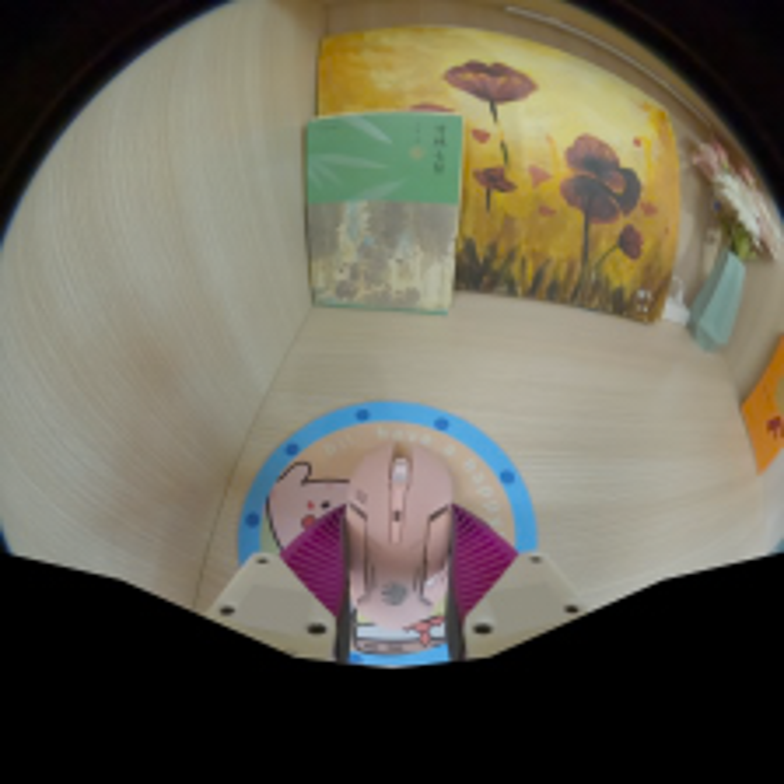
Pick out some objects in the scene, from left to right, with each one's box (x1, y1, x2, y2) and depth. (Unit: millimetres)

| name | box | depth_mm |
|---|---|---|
| round blue mouse pad | [238, 402, 539, 665] | 232 |
| green book | [308, 112, 462, 312] | 266 |

